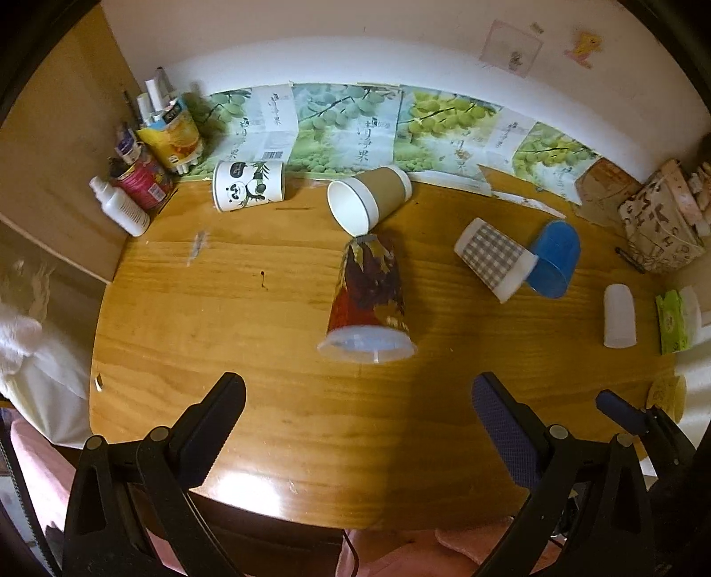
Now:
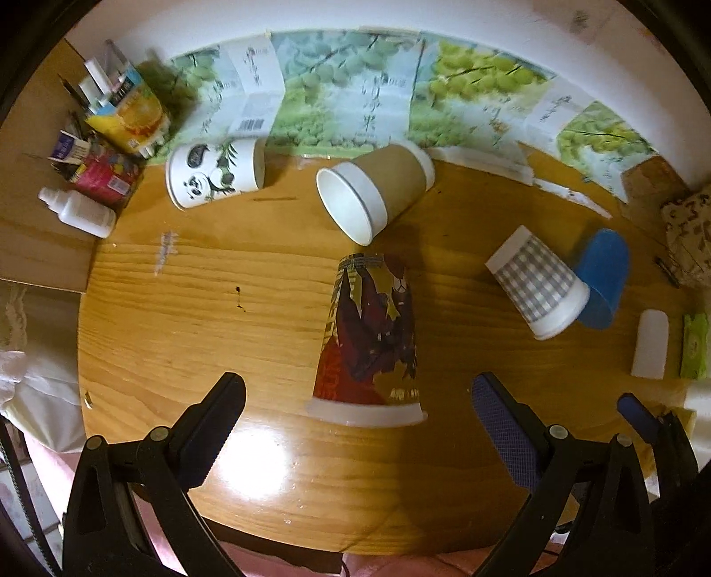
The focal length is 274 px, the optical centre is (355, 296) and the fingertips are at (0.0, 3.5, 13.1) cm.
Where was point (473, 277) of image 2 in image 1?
[446, 262]
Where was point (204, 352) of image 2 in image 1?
[226, 325]
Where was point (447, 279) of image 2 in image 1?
[425, 264]
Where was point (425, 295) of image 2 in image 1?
[408, 275]
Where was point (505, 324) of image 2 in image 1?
[475, 297]
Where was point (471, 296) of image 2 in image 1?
[445, 276]
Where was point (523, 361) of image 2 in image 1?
[496, 327]
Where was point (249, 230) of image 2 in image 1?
[271, 230]
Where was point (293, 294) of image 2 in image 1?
[307, 275]
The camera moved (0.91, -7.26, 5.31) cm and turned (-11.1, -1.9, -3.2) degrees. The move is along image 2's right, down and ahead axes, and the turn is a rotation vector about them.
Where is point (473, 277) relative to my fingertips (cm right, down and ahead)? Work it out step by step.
In image 1: (446, 262)
Lens distortion: small
Without the rotation = (446, 262) rotated by (11.1, 1.9, 3.2) degrees = (464, 211)
Shift in y = 211 - 277 = -66 px
Pixels from centre = 211 - 296 = -85 px
Depth = (focal length * move down - pixels from centre * move ahead) / shift = (274 * (-7.26) - (-85) * 5.31) / (-66) = (-1989.24 - (-451.35)) / (-66) = -1537.89 / (-66) = 23.3 cm
Right of the camera ~ 10.7 cm
Down from the camera ~ -1.7 cm
From the fingertips = (right, down, depth) - fingertips = (10.7, -1.7, 23.3) - (0.0, 3.5, 13.1) = (10.7, -5.2, 10.2) cm
Between the fingers? no
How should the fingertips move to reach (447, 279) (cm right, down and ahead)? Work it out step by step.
In image 1: (425, 264)
Lens distortion: small
Without the rotation = (425, 264) rotated by (11.1, 1.9, 3.2) degrees = (441, 212)
Shift in y = 212 - 279 = -67 px
Pixels from centre = 212 - 296 = -84 px
Depth = (focal length * move down - pixels from centre * move ahead) / shift = (274 * (-7.26) - (-84) * 5.31) / (-67) = (-1989.24 - (-446.04)) / (-67) = -1543.2 / (-67) = 23.0 cm
Right of the camera ~ 8.1 cm
Down from the camera ~ -1.4 cm
From the fingertips = (right, down, depth) - fingertips = (8.1, -1.4, 23.0) - (0.0, 3.5, 13.1) = (8.1, -4.9, 9.9) cm
Between the fingers? no
